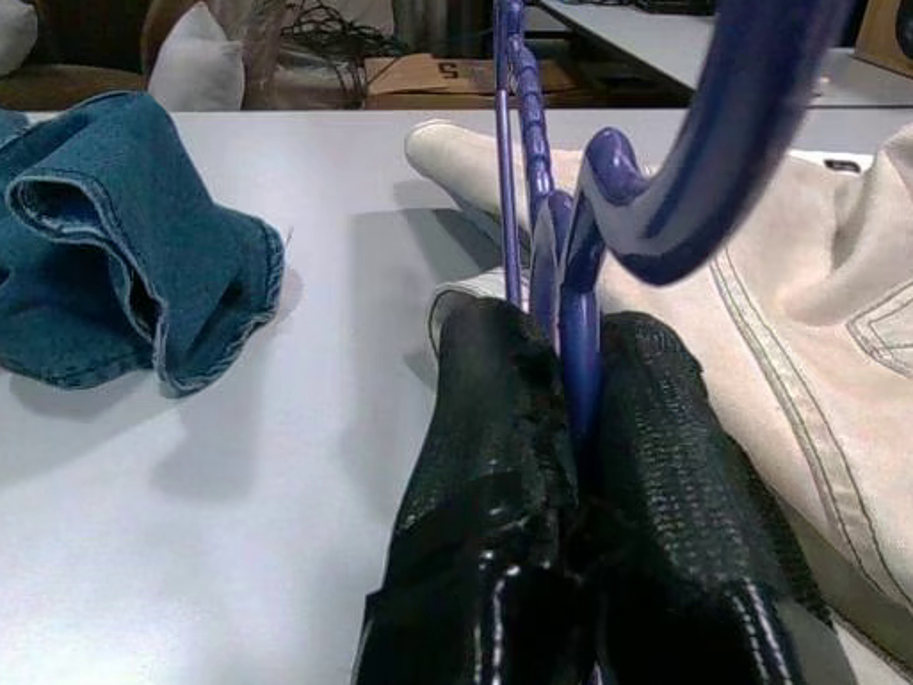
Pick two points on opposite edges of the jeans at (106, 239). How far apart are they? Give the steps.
Real span ≈ 12.8 cm
Edges: (100, 381), (114, 93)
Apparent span = √((114 - 100)² + (381 - 93)²) = 288 px
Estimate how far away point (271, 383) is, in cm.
31.3
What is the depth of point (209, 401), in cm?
30.2
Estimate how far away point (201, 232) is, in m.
0.317
